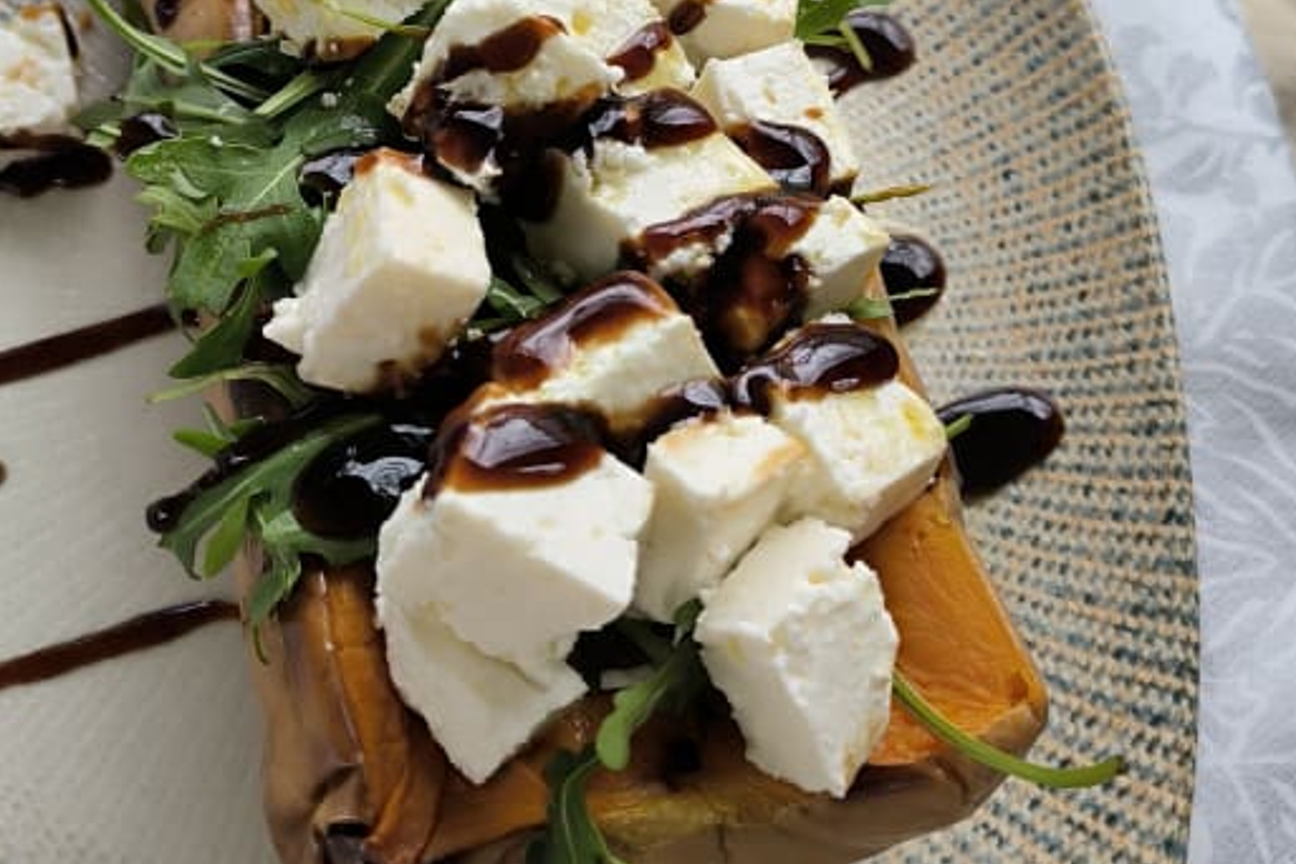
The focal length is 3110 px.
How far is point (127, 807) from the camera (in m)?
0.51
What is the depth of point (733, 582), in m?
0.47
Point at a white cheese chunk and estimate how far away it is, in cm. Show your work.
Position in the image: (802, 658)
Edge pixels: (781, 524), (822, 792)
Apparent size = sqrt((822 - 781)^2 + (792 - 524)^2) = 271 px
Actual size: about 4.1 cm
Distance = focal length * actual size / apparent size = 3110 * 4.1 / 271 = 47.1 cm
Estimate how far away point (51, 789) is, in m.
0.51
